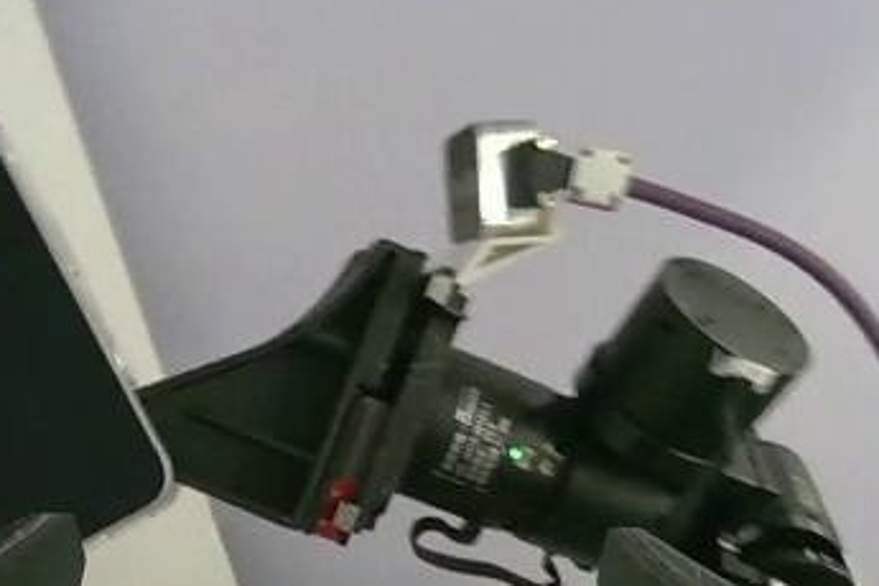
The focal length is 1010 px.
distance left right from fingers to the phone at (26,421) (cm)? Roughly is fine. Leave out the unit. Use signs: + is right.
-11
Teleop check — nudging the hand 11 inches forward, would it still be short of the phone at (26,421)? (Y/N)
N
